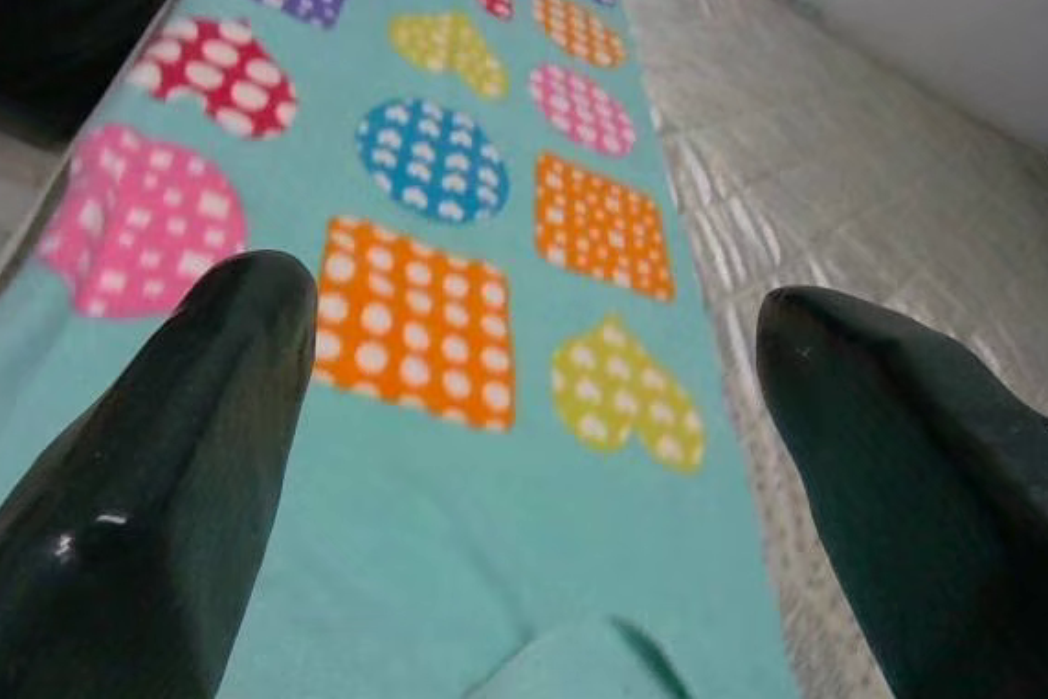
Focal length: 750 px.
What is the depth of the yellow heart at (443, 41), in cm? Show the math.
True size ≈ 11.7 cm
Opposite edges: (394, 18), (504, 70)
Size in pixels = √((504 − 394)² + (70 − 18)²) = 122 px
Distance from the camera = focal length × true size ÷ size in pixels = 750 × 11.7 ÷ 122 = 71.9 cm
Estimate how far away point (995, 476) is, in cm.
6.1
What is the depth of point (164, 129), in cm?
48.0
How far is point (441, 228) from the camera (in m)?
0.553
